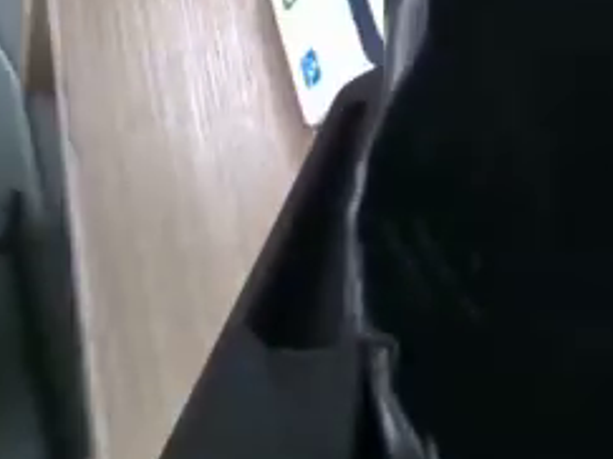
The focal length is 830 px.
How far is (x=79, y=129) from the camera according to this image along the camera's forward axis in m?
0.391

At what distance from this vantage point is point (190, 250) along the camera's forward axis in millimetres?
393

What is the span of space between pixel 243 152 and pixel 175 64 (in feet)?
0.180

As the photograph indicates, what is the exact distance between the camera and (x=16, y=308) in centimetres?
106.5

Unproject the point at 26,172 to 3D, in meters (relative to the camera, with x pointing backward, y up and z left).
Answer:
(-1.113, 0.076, 0.346)

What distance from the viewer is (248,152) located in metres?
0.417

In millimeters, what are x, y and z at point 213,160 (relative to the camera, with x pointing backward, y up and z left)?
(-409, 34, 43)

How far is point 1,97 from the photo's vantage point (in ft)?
3.709

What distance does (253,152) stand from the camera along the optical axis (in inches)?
16.46

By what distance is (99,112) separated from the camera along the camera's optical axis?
1.302 feet

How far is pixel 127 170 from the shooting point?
0.393 meters

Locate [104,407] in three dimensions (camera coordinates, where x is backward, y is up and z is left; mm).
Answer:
(-362, -71, 79)

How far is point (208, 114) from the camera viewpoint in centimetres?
41.5
